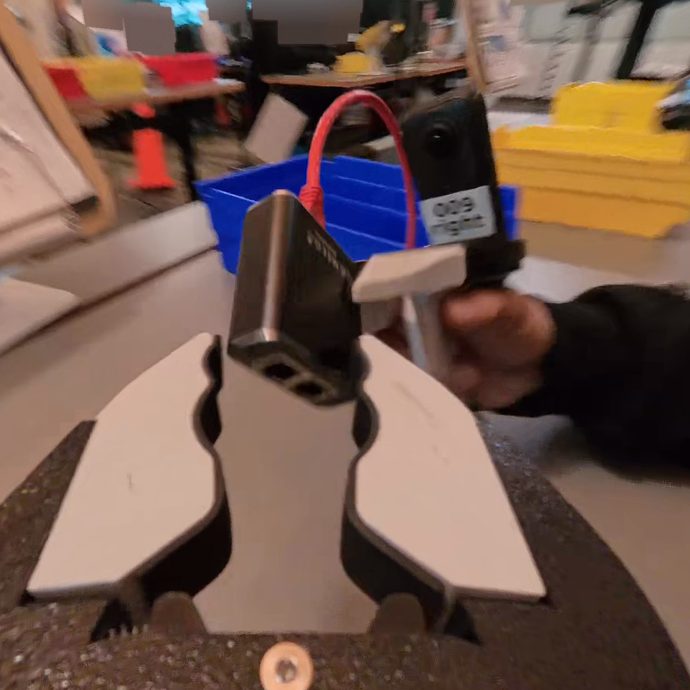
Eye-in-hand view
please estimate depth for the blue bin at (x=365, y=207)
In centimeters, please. roughly 60.3cm
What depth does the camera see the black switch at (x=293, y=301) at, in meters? roughly 0.132m
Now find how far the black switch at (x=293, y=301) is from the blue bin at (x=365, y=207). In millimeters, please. roughly 502mm
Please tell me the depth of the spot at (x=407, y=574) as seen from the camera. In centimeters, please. roughly 6.5cm
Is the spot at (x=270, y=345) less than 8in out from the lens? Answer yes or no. yes
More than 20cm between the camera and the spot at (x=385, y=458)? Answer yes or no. no
